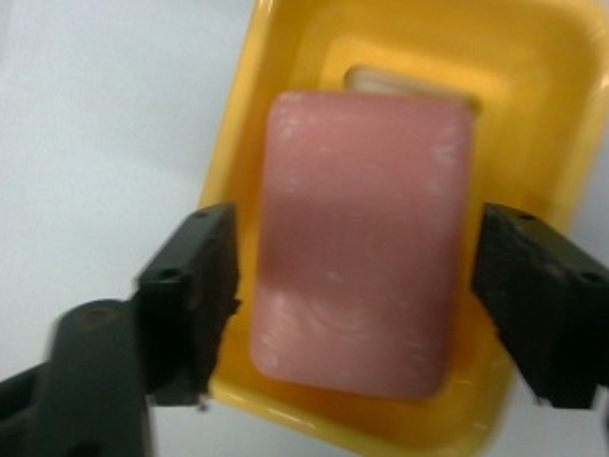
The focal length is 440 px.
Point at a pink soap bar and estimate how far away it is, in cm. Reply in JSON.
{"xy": [361, 247], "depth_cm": 9.0}
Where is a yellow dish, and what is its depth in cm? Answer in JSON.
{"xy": [581, 87], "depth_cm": 10.6}
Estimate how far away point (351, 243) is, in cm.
9.0
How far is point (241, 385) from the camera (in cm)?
12.1
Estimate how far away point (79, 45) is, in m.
0.159
